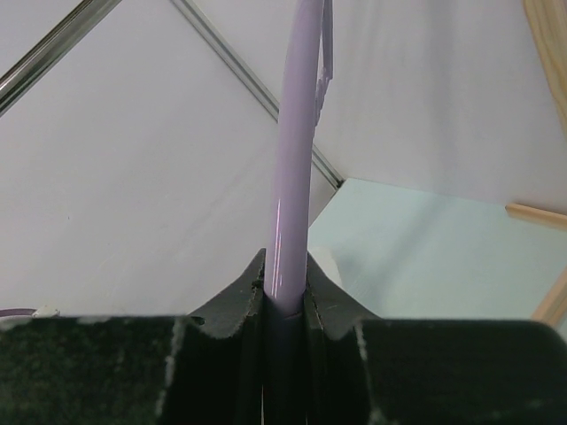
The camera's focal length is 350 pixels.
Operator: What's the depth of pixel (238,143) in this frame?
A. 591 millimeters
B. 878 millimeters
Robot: B
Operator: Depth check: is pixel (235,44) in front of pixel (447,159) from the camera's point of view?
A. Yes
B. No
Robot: B
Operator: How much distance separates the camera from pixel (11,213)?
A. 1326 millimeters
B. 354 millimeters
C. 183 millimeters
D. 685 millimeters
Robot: D
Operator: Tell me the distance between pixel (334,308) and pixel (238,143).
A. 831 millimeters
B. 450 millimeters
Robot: A
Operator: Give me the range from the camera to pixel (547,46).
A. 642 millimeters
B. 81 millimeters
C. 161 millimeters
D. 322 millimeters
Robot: D
